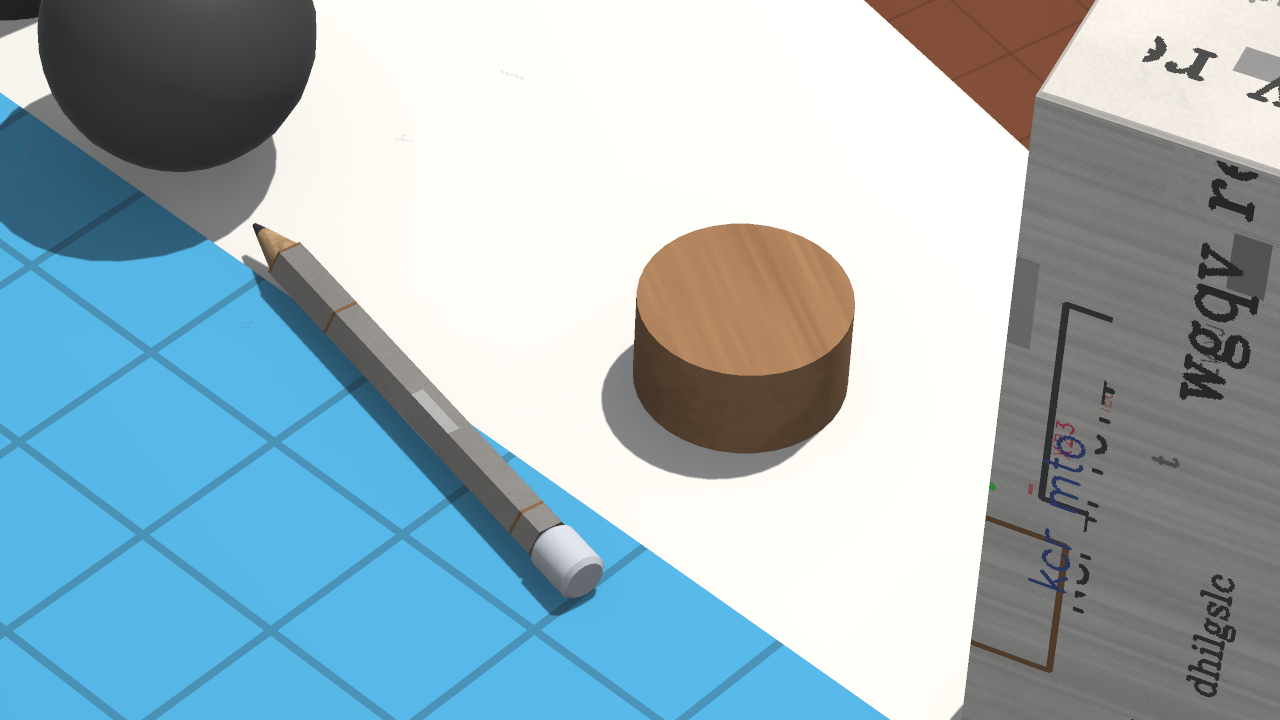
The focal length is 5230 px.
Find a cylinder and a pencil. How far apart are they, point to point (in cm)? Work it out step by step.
Cylinder: pixel (743, 338), depth ≈ 102.1 cm
Pencil: pixel (433, 417), depth ≈ 101.8 cm
Offset in the image plane ≈ 6.2 cm
Depth offset = 102.1 − 101.8 = 0.3 cm
Total distance = √(offset in the image plane² + depth offset²) = √(6.2² + 0.3²) = 6.2 cm
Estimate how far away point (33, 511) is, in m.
1.009
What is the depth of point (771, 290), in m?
1.031
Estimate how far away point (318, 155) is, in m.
1.086
